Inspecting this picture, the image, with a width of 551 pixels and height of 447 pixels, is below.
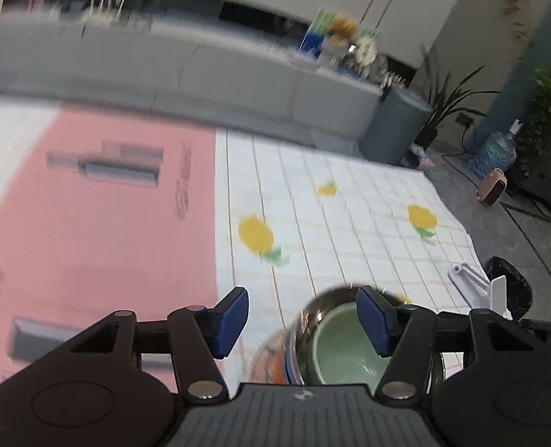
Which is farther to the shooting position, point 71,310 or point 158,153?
point 158,153

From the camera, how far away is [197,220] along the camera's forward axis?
1.345ft

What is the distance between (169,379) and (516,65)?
2644mm

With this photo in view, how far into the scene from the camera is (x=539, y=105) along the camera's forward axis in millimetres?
1862

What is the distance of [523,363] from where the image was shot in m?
0.055

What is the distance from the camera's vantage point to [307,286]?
0.395m

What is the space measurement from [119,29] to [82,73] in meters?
0.283

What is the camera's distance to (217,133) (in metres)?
0.569

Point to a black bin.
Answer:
(510, 287)

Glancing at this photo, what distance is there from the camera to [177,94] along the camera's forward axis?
4.757ft

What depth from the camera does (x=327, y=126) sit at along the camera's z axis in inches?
66.84

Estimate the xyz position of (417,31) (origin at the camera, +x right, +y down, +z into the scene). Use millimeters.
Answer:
(808, -1126, 1560)

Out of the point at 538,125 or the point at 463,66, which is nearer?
the point at 463,66

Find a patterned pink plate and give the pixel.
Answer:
(264, 362)

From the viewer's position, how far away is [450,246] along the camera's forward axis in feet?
1.878

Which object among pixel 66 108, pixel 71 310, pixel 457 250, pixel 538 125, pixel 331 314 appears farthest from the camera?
pixel 538 125

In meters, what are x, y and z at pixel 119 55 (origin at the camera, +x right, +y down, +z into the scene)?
(-0.730, -0.755, 1.249)

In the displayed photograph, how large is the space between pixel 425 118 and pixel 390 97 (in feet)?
0.667

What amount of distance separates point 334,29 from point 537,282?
1.833 m
